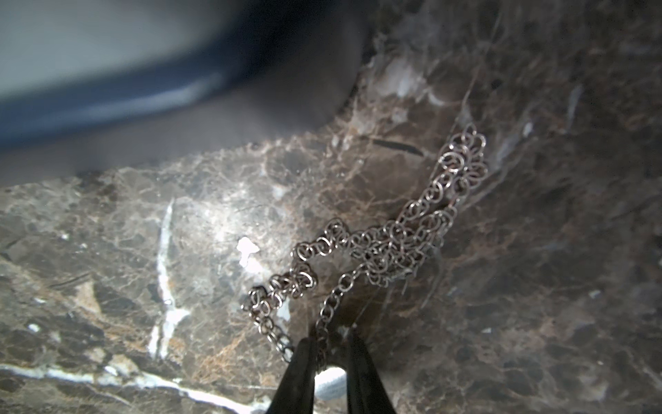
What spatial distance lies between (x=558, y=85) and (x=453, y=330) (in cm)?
8.4

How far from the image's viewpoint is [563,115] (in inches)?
2.75

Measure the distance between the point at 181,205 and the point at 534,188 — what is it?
0.123m

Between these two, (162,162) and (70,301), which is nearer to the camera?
(162,162)

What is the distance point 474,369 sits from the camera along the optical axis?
0.095 metres

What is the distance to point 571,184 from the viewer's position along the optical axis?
0.244 feet

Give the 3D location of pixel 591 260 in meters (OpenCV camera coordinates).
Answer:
(0.091, 0.015, 0.080)

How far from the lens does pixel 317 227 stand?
0.085 metres

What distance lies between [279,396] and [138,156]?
3.49 inches

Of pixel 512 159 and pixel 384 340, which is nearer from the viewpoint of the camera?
pixel 512 159

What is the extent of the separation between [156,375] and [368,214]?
4.86 inches

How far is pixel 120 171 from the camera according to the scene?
0.086 m

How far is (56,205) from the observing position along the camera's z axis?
0.301 feet

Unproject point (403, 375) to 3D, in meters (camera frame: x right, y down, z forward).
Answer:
(0.032, 0.064, 0.098)

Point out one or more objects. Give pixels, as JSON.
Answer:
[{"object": "thin silvery link chain", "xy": [386, 247]}]

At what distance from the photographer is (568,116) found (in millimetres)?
70

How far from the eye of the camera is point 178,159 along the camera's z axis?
0.083m
